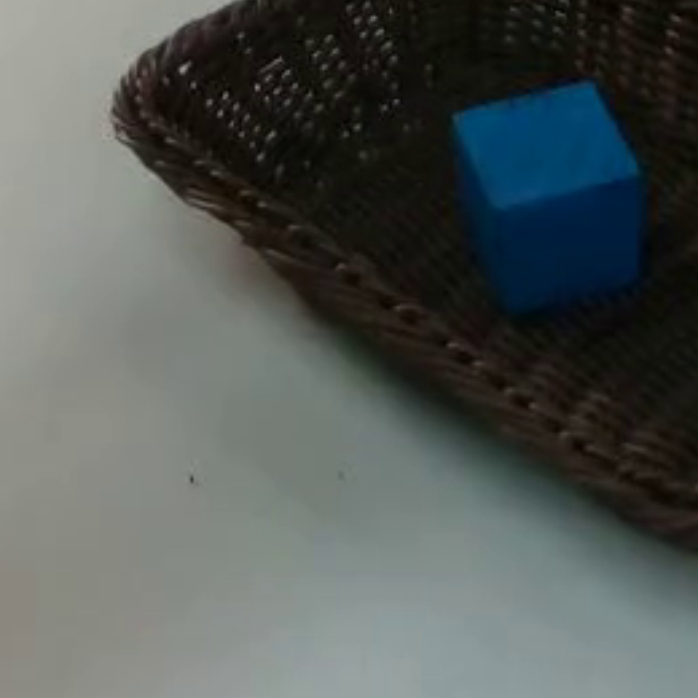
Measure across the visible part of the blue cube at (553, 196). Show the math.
Physical size ≈ 6.8 cm
Opposite edges: (529, 96), (579, 299)
Size in the image = √((579 - 529)² + (299 - 96)²) = 209 px
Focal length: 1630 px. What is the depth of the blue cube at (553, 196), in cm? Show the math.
Depth = focal length × physical size / size in the image = 1630 × 6.8 / 209 = 53.0 cm
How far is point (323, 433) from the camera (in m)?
0.531
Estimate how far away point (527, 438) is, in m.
0.471
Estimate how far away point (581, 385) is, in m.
0.524
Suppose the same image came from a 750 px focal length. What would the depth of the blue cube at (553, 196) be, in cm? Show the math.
Depth = focal length × physical size / size in the image = 750 × 6.8 / 209 = 24.4 cm
